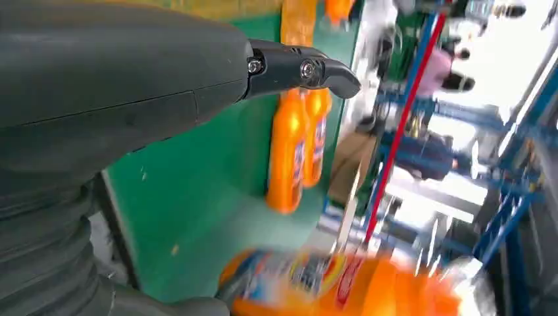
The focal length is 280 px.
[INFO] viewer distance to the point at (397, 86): 2.08 meters
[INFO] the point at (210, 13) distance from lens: 0.34 meters
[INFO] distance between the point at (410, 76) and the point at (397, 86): 0.11 meters
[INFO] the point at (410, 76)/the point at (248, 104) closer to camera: The point at (248, 104)
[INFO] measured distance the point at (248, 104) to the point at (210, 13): 0.16 meters
